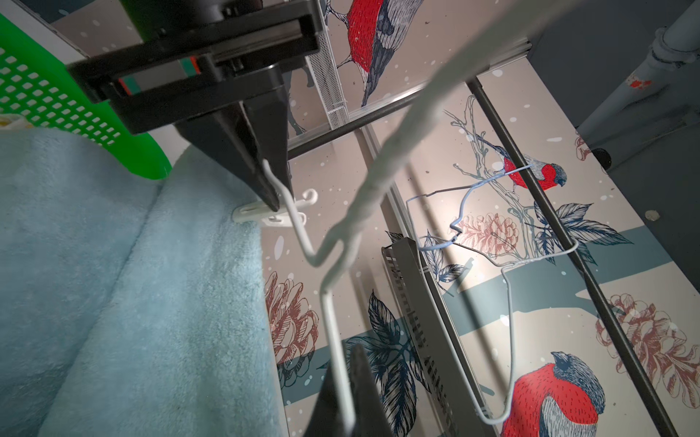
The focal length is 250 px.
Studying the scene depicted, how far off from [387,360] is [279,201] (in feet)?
1.85

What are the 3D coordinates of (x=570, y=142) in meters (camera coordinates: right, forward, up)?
(0.604, 0.666, 0.186)

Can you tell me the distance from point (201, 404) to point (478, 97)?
52.9 cm

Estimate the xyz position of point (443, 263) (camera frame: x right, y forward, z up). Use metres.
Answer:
(0.250, 0.639, -0.115)

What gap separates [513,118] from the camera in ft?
2.33

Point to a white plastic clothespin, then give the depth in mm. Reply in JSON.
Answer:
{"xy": [257, 212], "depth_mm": 186}

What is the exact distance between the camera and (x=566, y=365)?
53.4 centimetres

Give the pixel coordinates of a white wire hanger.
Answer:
[329, 302]

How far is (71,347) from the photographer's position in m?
0.14

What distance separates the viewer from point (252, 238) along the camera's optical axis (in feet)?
0.60

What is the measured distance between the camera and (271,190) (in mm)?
159

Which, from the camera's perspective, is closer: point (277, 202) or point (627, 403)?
point (277, 202)

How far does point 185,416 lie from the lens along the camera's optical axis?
4.90 inches

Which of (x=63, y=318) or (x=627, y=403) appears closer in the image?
(x=63, y=318)

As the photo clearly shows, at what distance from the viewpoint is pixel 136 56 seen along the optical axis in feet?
0.30

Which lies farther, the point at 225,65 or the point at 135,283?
the point at 135,283

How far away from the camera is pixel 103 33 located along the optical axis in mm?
418

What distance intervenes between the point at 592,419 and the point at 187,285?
0.77m

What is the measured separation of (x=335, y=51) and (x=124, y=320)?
0.62 metres
